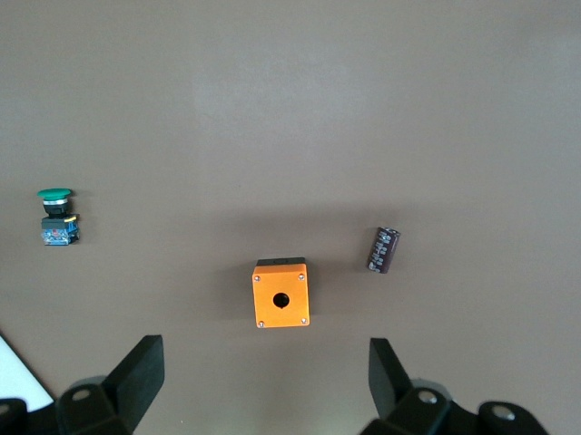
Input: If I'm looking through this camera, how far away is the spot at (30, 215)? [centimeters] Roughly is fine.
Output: about 51 centimeters
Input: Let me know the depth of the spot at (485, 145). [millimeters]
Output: about 484 millimeters
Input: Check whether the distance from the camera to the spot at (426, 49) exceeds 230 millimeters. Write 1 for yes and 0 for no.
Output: 1
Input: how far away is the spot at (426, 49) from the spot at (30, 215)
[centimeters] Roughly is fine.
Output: about 60 centimeters
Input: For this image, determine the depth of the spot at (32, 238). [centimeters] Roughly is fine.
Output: about 52 centimeters
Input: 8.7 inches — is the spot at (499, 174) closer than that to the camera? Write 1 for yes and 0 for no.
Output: 0
